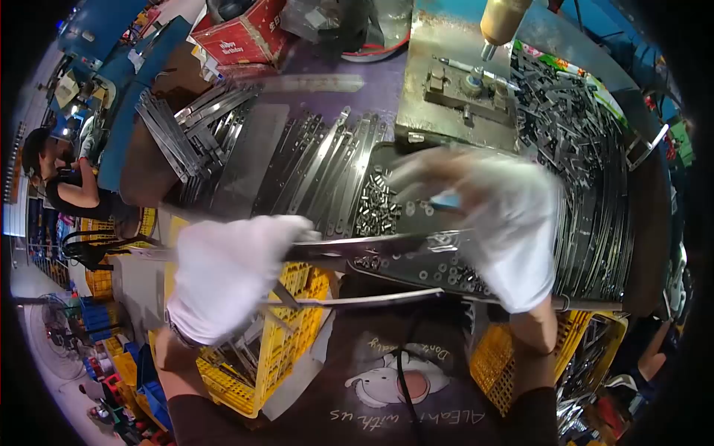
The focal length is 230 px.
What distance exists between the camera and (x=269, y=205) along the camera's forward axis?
1.386 ft

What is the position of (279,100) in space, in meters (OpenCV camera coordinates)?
(-0.166, -0.265, 0.449)

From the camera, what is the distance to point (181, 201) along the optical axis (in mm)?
460

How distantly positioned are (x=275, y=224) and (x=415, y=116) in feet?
0.747

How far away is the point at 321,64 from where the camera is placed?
0.443 metres

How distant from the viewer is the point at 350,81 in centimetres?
42.7

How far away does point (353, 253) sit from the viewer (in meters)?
0.323

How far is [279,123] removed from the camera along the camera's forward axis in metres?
0.440

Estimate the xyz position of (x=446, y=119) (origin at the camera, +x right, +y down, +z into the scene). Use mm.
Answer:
(122, -131, 264)

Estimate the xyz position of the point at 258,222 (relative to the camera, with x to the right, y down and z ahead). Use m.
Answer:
(-0.064, 0.003, 0.145)

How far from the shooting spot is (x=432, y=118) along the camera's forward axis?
0.267m

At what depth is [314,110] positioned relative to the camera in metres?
0.432

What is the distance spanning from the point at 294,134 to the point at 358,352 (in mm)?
413

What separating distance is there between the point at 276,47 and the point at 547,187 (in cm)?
58.9

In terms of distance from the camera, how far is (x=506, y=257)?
0.099 metres
